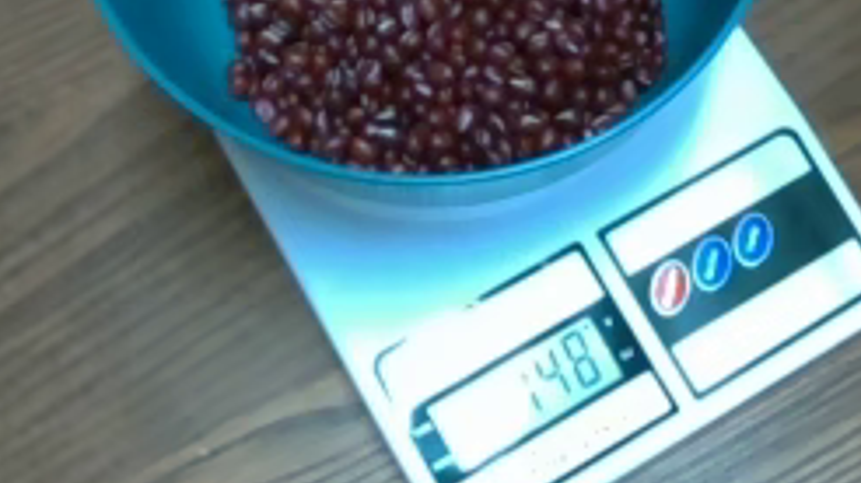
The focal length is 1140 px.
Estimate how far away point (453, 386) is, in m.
0.316
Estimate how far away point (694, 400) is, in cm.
32.2
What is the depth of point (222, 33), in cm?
31.0
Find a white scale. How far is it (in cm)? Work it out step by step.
Location: (558, 320)
Endpoints: (343, 359), (795, 105)
Span in pixels = sqrt((795 - 343)^2 + (359 - 105)^2) = 518 px
Physical span ≈ 15.2 cm
Depth = focal length * physical span / span in pixels = 1140 * 15.2 / 518 = 33.5 cm
